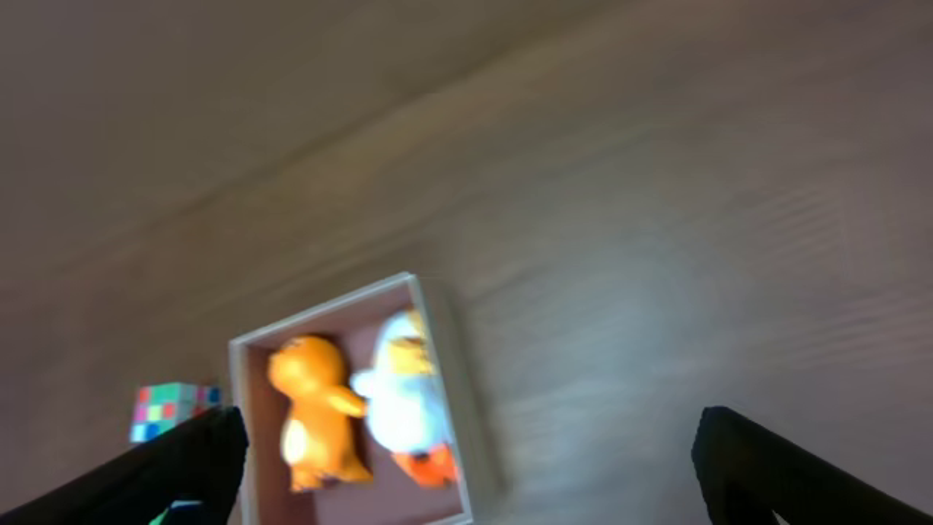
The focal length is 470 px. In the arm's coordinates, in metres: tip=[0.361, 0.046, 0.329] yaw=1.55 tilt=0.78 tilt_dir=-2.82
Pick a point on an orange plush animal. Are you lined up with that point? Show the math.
Orange plush animal: pixel (306, 363)
Spot straight below the gripper: (590, 412)
Offset right in the picture ≈ -0.253 m
Offset up in the picture ≈ 0.042 m
Picture right, in the arm's axes = (cos(yaw), sin(yaw)) = (cos(1.55), sin(1.55)) = (0.021, 1.000)
Picture up, in the arm's axes = (-sin(yaw), cos(yaw)) = (-1.000, 0.021)
Move = offset right * picture right + offset up * picture up = -0.253 * (0.021, 1.000) + 0.042 * (-1.000, 0.021) = (-0.047, -0.252) m
Target = tip + move = (0.361, 0.046) + (-0.047, -0.252) = (0.314, -0.206) m
Distance to move = sqrt((-0.047)^2 + (-0.252)^2) = 0.256 m
Lined up (within 0.02 m)? 0.256 >= 0.02, so no
